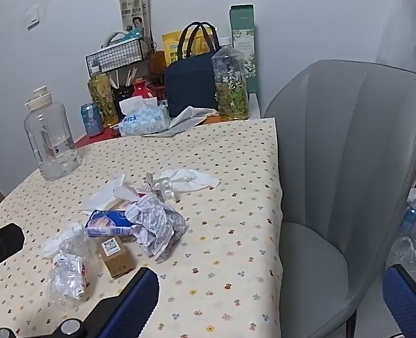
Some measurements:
the camera and the desk seen at (224,193) less than 1000 millimetres apart? Format: JSON -> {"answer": true}
How much further from the camera does the spot at (123,233) appear to be than the box seen at (116,257) (mm)? Format: JSON -> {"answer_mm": 48}
Between the box seen at (116,257) and the desk seen at (224,193), how far is it (mm)? Format: JSON -> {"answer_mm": 198}
How far into the scene is the spot at (315,217), counting from the camera (mm)? Format: JSON -> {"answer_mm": 733}
Estimate the real-world distance between the spot at (280,118) and the spot at (93,169). I need it in mm. Format: JSON -> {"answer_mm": 498}
Work out how far the spot at (280,118) is from the camera's viewpoint. I need it in mm. Format: JSON -> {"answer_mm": 739}
Say the depth of the spot at (181,152). I need it in mm. Format: JSON -> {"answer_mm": 623}
How far into the scene is the spot at (219,337), counting from the camera (mm)? Format: JSON -> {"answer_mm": 224}
